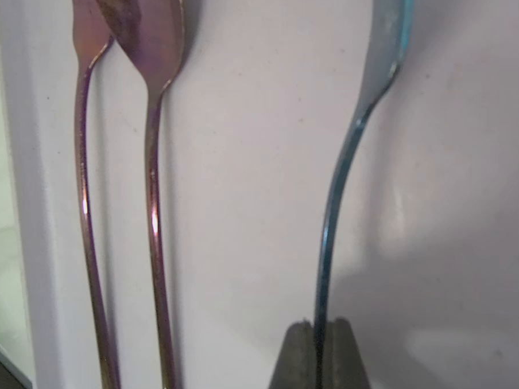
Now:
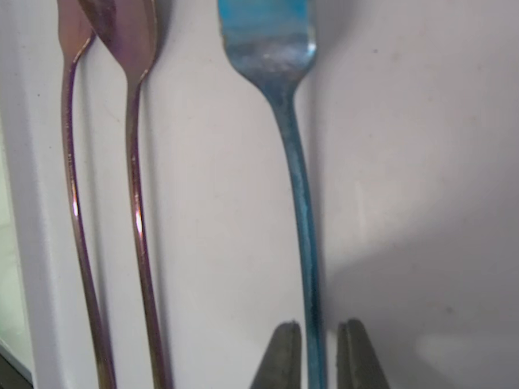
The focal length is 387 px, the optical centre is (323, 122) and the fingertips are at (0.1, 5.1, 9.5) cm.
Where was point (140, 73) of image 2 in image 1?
[163, 83]
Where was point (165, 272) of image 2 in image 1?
[180, 292]
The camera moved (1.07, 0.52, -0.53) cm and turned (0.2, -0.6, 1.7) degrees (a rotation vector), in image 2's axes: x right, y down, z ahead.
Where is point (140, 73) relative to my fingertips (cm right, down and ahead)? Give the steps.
Same point in image 1: (163, 83)
Lens distortion: small
Without the rotation = (163, 83) rotated by (-0.2, 0.6, -1.7) degrees = (167, 89)
Disparity in x = 167 - 140 = 27 px
Pixels from centre = 167 - 323 = -156 px
Depth = (focal length * move right - pixels from centre * move ahead) / disparity = (387 * 1.07 - (-156) * (-0.53)) / 27 = (414.09 - 82.68) / 27 = 331.41 / 27 = 12.3 cm
Right of the camera = (x - centre x) * depth / focal length = (140 - 323) * 12.3 / 387 = -5.8 cm
Down from the camera = (y - centre y) * depth / focal length = (73 - 122) * 12.3 / 387 = -1.6 cm
Offset = (right, down, depth) - fingertips = (-5.8, -1.6, 12.3) - (0.1, 5.1, 9.5) = (-5.9, -6.7, 2.8) cm
Between the fingers? no
